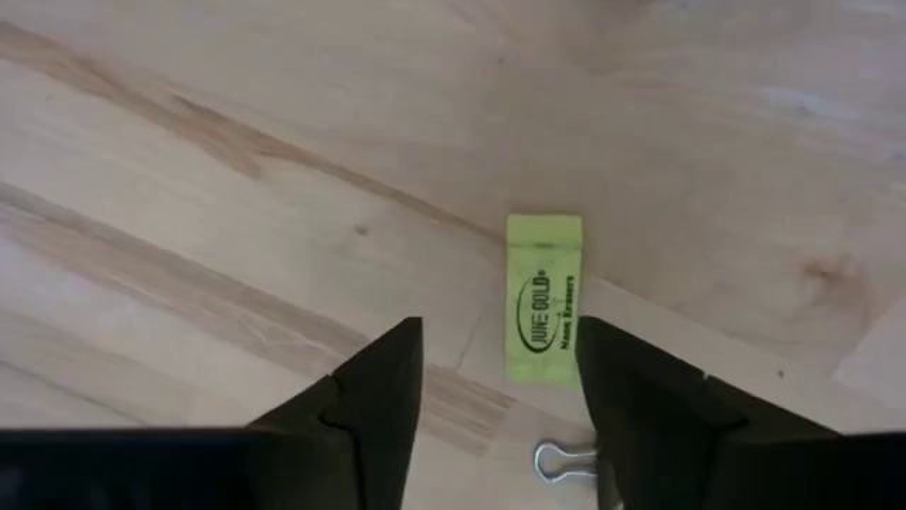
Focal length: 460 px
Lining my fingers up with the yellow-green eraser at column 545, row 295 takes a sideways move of 1.5 cm to the right.
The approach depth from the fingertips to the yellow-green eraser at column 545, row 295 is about 2.2 cm.
